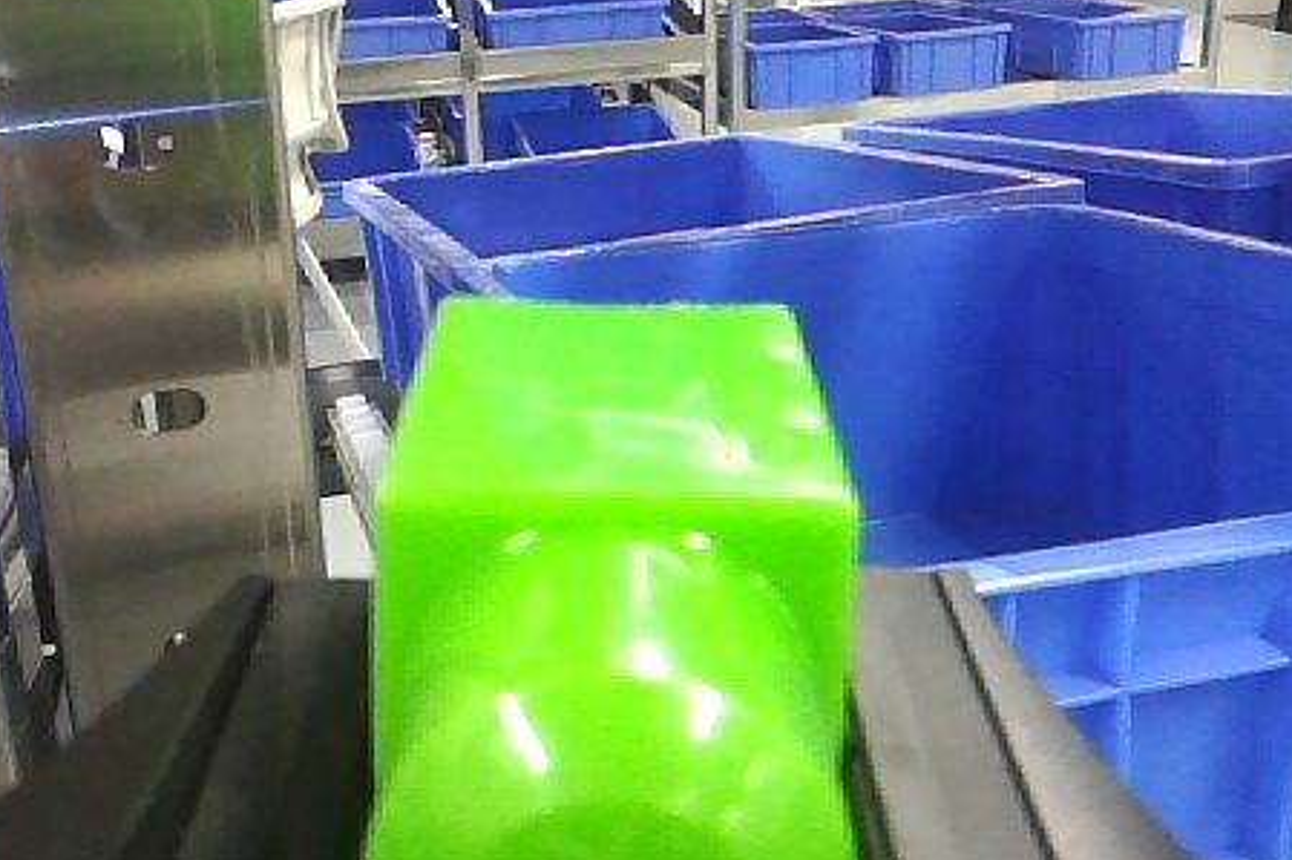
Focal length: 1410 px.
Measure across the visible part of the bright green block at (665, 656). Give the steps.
Actual span ≈ 3.0 cm
Endpoints: (371, 655), (849, 658)
Apparent span = √((849 - 371)² + (658 - 655)²) = 478 px
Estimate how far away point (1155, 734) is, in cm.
27.3
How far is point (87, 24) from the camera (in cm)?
23.0
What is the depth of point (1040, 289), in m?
0.726
